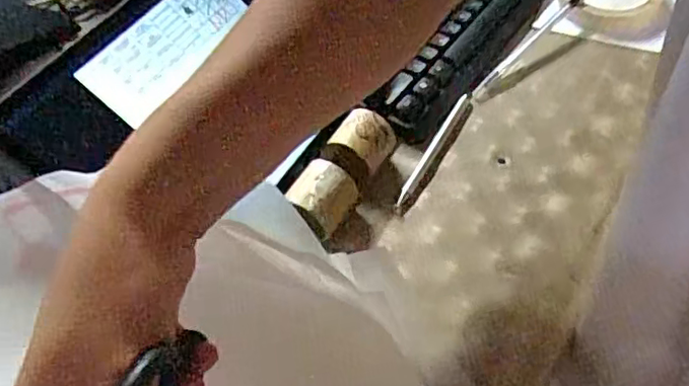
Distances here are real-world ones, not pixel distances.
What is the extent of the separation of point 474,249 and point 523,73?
198 mm

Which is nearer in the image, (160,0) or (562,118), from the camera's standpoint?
(160,0)

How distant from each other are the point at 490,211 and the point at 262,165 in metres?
0.214

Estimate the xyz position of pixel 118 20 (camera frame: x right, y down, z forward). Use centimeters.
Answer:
(-15.4, -11.8, 43.4)

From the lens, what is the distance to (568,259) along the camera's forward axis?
424 mm

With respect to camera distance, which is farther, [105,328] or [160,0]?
[160,0]

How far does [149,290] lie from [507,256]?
0.265 m

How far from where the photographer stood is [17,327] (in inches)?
15.31

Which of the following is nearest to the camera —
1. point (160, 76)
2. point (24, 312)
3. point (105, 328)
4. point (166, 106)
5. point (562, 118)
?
point (105, 328)

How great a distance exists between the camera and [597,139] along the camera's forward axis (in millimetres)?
489

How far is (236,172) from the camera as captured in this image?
0.305 meters

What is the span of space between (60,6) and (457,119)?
443mm

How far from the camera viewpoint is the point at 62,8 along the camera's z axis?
0.677 meters

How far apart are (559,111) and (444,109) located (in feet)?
0.314

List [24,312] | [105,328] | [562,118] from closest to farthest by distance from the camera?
1. [105,328]
2. [24,312]
3. [562,118]

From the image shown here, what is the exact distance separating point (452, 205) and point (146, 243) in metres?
0.268

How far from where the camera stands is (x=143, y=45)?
428mm

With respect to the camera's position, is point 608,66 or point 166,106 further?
point 608,66

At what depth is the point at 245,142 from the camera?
305 millimetres

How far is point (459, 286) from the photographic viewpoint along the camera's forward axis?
425 mm

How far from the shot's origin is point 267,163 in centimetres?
31.6

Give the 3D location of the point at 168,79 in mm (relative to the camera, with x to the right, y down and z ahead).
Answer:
(-120, -78, 434)

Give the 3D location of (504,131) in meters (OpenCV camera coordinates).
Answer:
(0.133, -0.051, 0.512)
